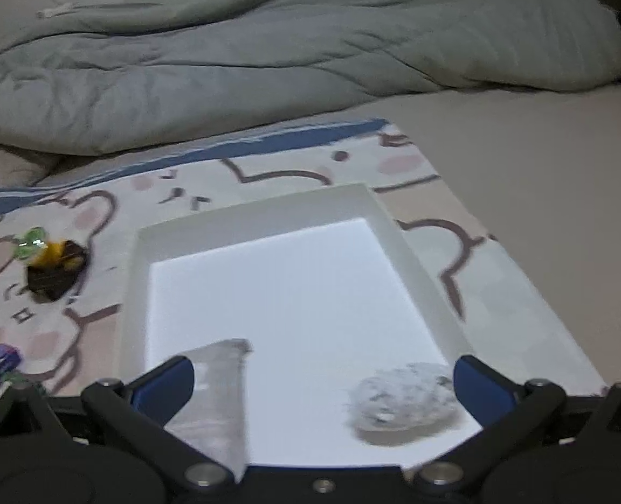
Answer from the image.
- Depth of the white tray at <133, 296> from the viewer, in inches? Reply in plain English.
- Somewhere near 14.6 in.
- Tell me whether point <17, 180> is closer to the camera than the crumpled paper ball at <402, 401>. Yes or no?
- no
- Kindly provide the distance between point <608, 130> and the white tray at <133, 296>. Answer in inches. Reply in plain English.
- About 35.9 in, straight-line.
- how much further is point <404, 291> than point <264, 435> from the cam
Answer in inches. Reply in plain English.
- by 4.1 in
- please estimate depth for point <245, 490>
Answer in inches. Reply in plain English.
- It's about 2.0 in away.
